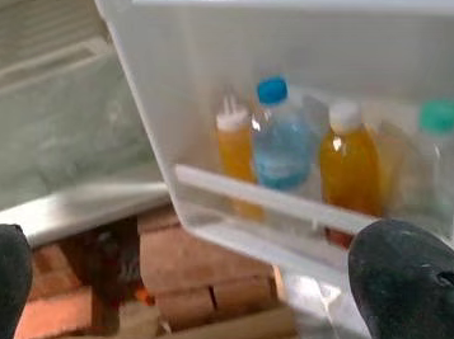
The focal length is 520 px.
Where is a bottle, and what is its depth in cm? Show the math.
Pixel: (349, 158)
Edges: (319, 162), (376, 157)
Apparent size = sqrt((376 - 319)^2 + (162 - 157)^2) = 57 px
Actual size: about 5.5 cm
Distance from the camera = focal length * actual size / apparent size = 520 * 5.5 / 57 = 50.2 cm
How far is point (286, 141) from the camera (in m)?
0.527
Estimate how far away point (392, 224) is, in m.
0.099
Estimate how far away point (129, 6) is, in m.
0.484
